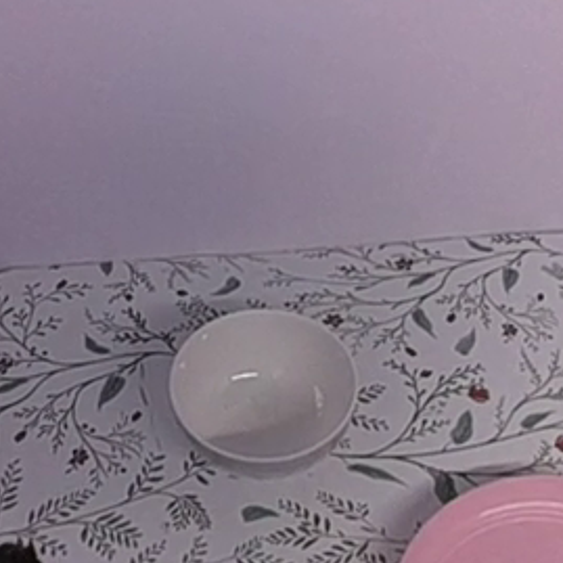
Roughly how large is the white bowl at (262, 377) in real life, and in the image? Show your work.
Real span: about 11.4 cm
Edges: (170, 391), (354, 391)
Span in pixels = 354 - 170 = 184 px
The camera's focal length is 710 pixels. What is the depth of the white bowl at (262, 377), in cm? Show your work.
Depth = focal length * real span / span in pixels = 710 * 11.4 / 184 = 44.0 cm
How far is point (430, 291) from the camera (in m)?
0.589
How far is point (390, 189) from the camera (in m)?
0.593
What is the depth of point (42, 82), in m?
0.471
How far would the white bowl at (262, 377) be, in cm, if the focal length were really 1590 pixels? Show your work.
Depth = focal length * real span / span in pixels = 1590 * 11.4 / 184 = 98.5 cm
